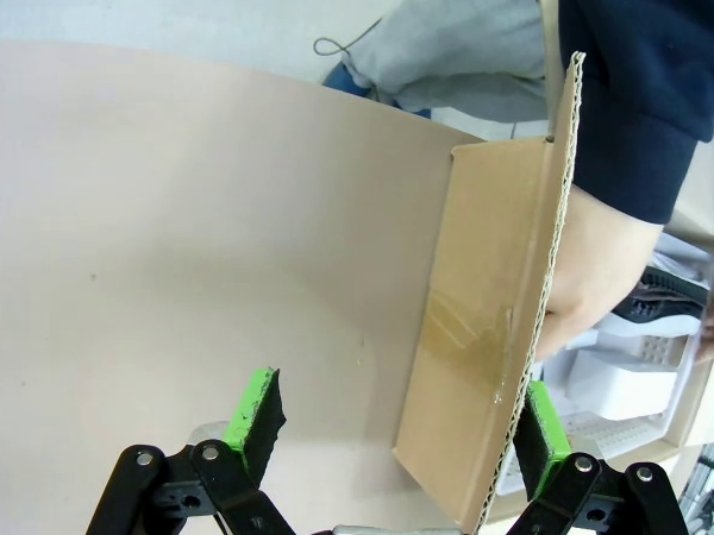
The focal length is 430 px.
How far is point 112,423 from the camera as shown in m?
0.256

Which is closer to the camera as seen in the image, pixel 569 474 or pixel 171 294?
pixel 569 474

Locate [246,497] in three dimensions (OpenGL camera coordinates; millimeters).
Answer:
(-23, -48, -80)

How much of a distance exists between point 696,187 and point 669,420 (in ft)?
0.832

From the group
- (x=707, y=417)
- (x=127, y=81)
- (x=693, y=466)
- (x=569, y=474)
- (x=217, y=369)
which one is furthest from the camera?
(x=693, y=466)

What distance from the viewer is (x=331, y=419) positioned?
0.317 metres

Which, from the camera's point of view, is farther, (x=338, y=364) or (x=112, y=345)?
(x=338, y=364)

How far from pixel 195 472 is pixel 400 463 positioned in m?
0.298

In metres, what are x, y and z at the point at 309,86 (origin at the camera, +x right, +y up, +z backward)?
(-0.032, 0.122, -0.272)

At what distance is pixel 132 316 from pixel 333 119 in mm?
187

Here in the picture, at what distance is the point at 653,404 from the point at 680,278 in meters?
0.129

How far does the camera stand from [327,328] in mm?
304

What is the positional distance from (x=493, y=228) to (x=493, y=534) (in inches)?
8.52

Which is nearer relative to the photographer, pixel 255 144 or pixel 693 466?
pixel 255 144

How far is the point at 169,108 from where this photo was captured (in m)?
0.242

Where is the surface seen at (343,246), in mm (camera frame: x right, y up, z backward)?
(-9, 14, -299)

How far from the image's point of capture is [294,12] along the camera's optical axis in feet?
3.399

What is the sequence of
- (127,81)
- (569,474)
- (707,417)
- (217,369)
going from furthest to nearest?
(707,417) > (217,369) > (127,81) > (569,474)

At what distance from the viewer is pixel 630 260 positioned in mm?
221

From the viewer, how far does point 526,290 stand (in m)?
0.220

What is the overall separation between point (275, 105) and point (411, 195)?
11.6cm

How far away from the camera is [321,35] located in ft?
3.531

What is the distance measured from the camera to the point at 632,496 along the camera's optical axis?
7.7 centimetres
